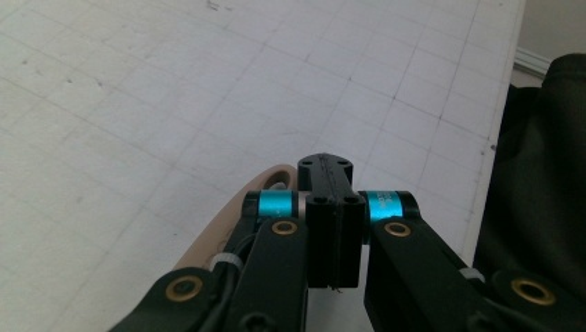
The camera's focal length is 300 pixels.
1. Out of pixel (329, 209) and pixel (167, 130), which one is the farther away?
Pixel (167, 130)
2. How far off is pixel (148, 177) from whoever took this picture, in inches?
4.8 inches
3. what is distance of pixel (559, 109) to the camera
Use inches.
7.5 inches
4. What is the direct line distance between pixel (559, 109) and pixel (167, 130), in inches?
9.2 inches
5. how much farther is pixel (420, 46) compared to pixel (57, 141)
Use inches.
1.5 inches
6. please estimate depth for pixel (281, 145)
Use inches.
5.2 inches
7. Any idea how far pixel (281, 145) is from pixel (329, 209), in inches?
2.5 inches
